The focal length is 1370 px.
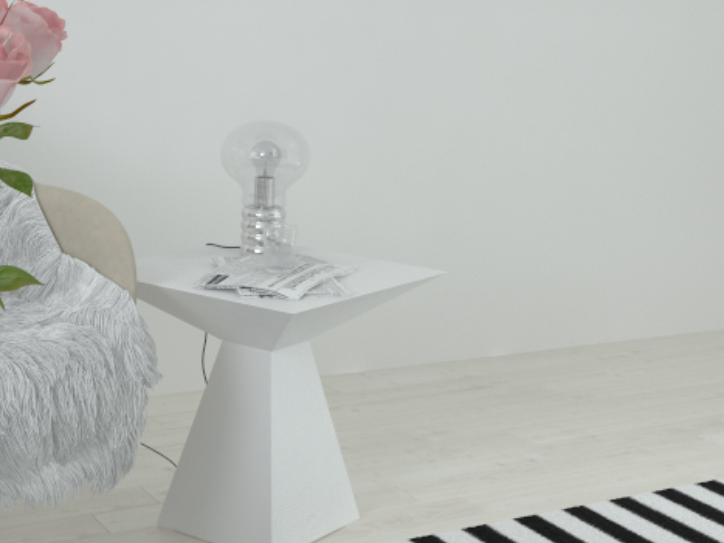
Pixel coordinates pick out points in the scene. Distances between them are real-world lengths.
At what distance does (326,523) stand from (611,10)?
2.08m

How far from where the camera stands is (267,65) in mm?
3594

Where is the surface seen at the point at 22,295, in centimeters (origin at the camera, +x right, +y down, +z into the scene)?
(-61, 4, 247)

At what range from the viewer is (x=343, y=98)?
3730 millimetres

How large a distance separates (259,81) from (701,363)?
163cm

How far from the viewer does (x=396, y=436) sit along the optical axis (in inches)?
133

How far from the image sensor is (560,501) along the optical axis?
2.98m

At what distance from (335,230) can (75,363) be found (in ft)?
5.31

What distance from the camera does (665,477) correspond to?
317 centimetres

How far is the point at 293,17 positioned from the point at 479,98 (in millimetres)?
651

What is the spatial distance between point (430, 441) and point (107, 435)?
3.87 ft

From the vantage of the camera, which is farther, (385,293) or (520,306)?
(520,306)

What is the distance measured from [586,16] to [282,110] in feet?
3.46

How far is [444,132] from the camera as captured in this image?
3.92 m

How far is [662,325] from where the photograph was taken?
14.8 ft

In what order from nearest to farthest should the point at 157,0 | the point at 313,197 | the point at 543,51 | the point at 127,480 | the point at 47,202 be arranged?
the point at 47,202 < the point at 127,480 < the point at 157,0 < the point at 313,197 < the point at 543,51

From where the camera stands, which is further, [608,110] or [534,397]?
[608,110]

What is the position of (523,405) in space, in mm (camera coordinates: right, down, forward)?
(429, 356, 3671)

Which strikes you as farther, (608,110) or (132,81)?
(608,110)

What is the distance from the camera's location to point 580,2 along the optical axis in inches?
161

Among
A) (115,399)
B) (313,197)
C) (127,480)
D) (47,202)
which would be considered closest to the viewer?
(115,399)

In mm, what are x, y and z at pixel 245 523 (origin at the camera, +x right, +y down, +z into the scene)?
(-221, 478, 2634)

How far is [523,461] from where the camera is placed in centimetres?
323
